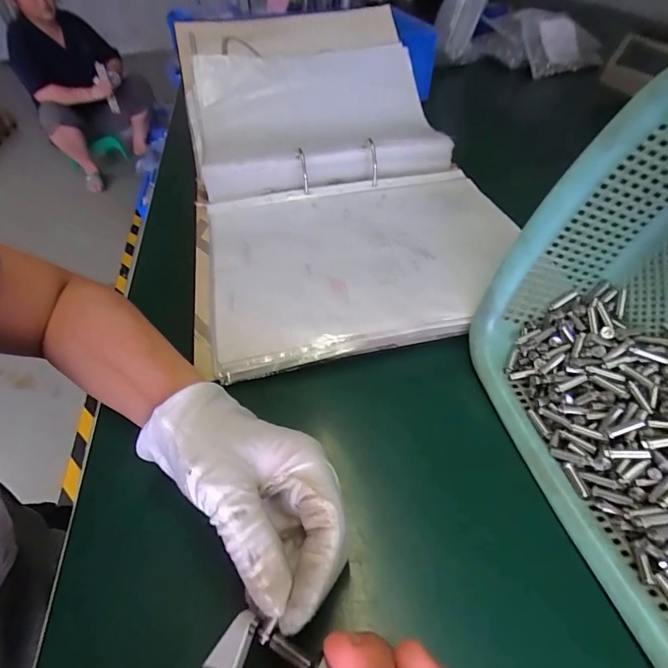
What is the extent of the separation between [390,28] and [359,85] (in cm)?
9.0

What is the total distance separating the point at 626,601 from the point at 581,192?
224 mm

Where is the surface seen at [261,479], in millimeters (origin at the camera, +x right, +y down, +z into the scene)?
(-36, 72, 197)

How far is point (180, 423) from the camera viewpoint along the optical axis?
0.695 feet

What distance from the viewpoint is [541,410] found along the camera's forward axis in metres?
0.27

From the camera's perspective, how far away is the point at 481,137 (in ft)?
3.34

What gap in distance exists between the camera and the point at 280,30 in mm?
518

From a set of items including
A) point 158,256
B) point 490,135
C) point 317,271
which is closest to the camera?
point 317,271

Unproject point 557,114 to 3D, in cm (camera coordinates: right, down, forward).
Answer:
(48.9, -48.1, 86.5)

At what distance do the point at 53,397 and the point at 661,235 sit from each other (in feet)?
4.50

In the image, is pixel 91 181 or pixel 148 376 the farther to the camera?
pixel 91 181

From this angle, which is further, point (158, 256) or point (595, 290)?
point (158, 256)

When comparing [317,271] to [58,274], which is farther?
[317,271]

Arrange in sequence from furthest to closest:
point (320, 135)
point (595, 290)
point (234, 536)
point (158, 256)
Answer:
point (158, 256)
point (320, 135)
point (595, 290)
point (234, 536)

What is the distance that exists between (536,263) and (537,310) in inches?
1.62

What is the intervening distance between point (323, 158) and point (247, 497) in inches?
15.45

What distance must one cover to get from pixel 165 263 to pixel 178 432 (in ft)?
1.80

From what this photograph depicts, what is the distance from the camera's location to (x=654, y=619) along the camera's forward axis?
19.7 cm

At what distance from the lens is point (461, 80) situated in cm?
84.8

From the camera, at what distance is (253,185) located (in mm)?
447

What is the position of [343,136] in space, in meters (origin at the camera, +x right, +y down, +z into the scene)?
(0.012, -0.244, 0.483)

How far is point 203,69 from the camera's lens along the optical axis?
0.50 m

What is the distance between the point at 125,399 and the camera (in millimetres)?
265
